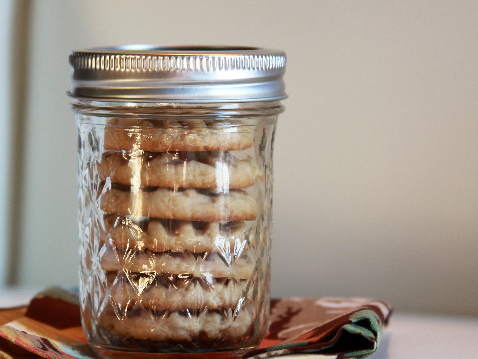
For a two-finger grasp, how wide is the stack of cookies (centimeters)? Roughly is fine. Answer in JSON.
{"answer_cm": 5}
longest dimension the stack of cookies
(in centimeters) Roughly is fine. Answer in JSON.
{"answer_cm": 7}
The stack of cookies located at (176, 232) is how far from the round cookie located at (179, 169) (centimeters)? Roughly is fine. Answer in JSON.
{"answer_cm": 2}
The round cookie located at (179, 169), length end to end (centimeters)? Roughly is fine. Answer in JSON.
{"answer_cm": 5}
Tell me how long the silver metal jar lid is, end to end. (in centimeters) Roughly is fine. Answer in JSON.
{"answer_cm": 7}
